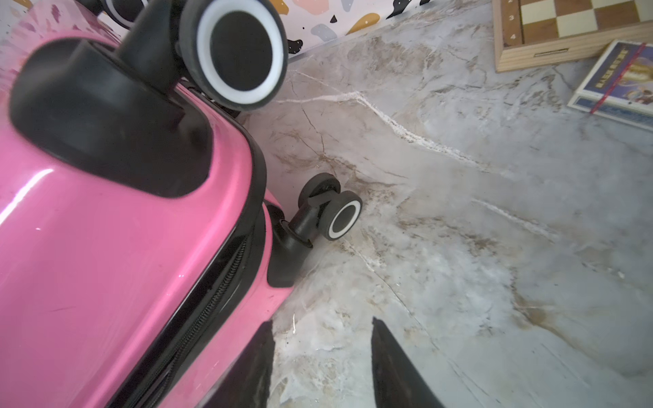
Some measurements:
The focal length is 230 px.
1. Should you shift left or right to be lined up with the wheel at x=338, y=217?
The wheel at x=338, y=217? right.
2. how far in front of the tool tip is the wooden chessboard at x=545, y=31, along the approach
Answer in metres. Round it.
Roughly 0.21 m ahead of the tips.
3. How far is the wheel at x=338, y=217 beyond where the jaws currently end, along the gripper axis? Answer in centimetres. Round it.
14 cm ahead.
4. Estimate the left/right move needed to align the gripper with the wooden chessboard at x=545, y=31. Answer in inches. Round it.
Around 8 in to the right.
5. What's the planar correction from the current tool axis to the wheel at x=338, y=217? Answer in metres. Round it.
Move 0.02 m to the right and 0.03 m down.
